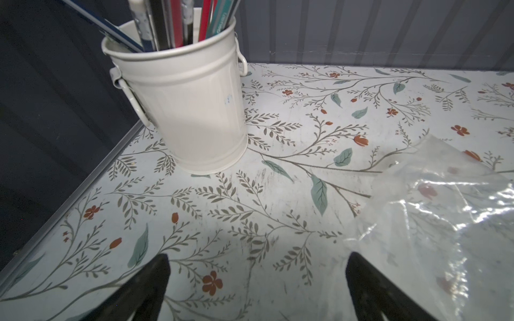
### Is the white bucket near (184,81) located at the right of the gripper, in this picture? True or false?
false

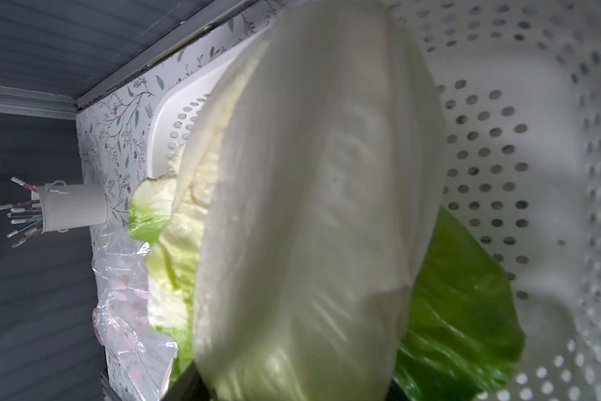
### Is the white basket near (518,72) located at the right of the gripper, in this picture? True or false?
true

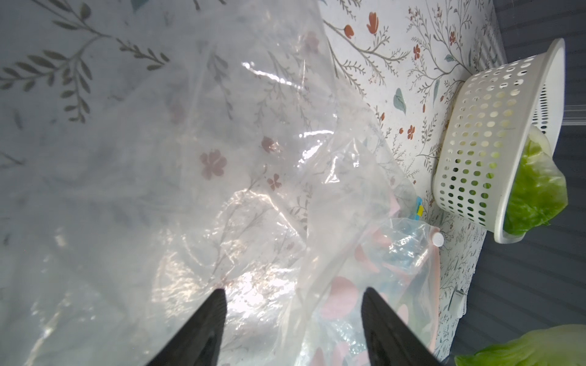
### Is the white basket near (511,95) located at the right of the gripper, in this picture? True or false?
true

